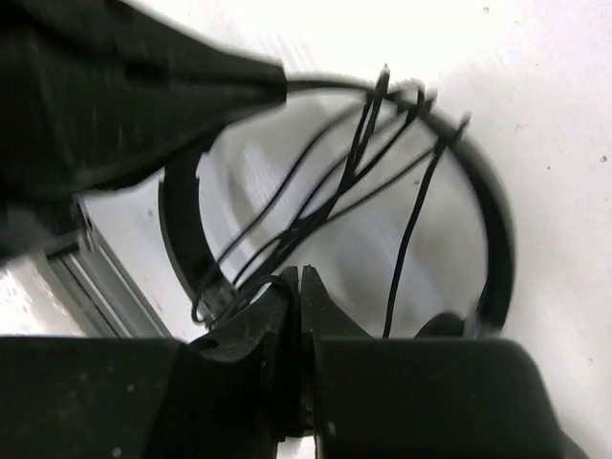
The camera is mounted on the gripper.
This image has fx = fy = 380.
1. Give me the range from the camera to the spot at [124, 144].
Around 3.4 inches.
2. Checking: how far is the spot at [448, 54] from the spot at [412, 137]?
Around 1.6 inches.
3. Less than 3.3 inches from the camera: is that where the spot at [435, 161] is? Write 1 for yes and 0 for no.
0
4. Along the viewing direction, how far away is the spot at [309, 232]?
Around 8.5 inches.
